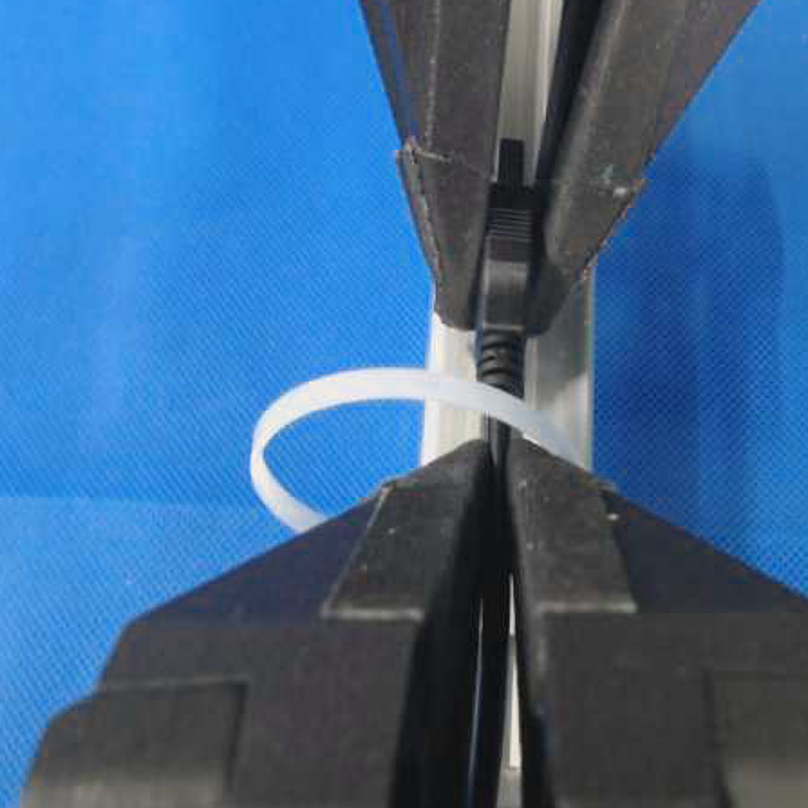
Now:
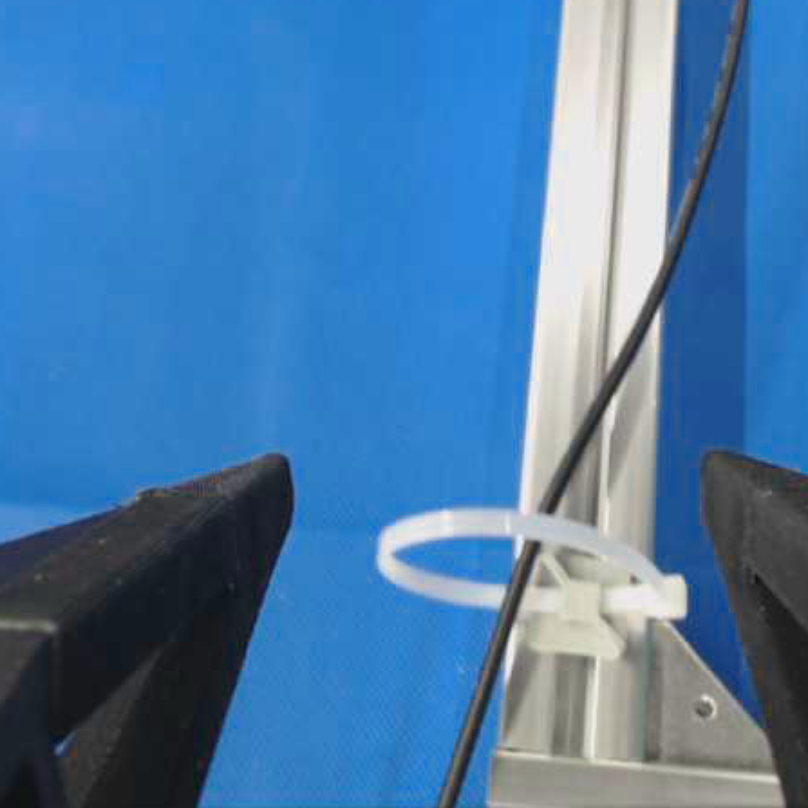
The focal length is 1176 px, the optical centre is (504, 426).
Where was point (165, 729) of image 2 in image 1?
on the gripper
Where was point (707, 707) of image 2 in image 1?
hidden
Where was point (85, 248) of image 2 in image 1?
out of view
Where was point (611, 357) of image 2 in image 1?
hidden
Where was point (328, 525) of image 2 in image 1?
[211, 493]
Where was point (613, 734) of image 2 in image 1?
hidden
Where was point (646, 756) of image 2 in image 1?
hidden
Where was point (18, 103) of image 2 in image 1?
out of view
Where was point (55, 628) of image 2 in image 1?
on the gripper
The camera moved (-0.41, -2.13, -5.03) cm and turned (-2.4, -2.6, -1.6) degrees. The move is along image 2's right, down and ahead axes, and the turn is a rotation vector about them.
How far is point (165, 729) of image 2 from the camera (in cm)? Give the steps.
Same point in image 1: it moves with the camera, so can't triangulate
Depth ≈ 12.0 cm
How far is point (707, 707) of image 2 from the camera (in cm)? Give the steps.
Same point in image 1: hidden, so can't triangulate
Depth ≈ 23.6 cm
